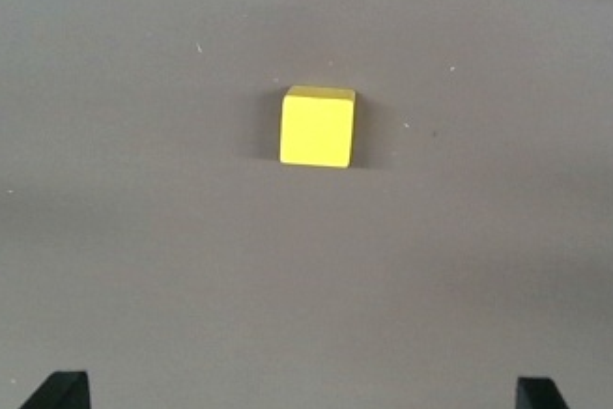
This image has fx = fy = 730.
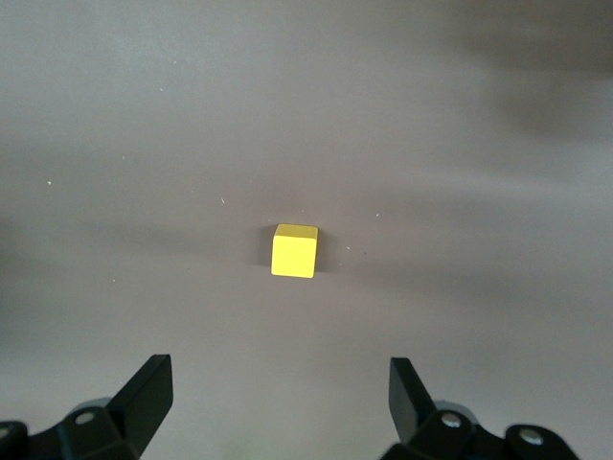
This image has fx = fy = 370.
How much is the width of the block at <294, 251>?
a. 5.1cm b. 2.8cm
a.

